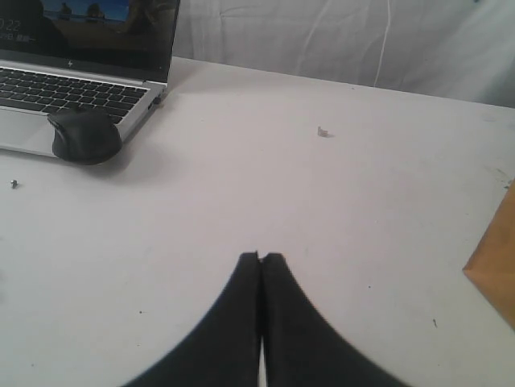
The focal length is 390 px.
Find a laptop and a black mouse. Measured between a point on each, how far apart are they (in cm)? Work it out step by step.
Laptop: pixel (76, 76), depth ≈ 56.3 cm
Black mouse: pixel (84, 135), depth ≈ 40.8 cm
Offset across the image ≈ 12.5 cm
Depth offset = 56.3 − 40.8 = 15.5 cm
Distance = √(offset across the image² + depth offset²) = √(12.5² + 15.5²) = 19.9 cm
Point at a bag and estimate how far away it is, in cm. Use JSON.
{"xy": [495, 267], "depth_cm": 32.8}
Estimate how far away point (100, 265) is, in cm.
32.9
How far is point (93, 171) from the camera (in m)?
0.427
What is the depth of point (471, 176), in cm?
48.2
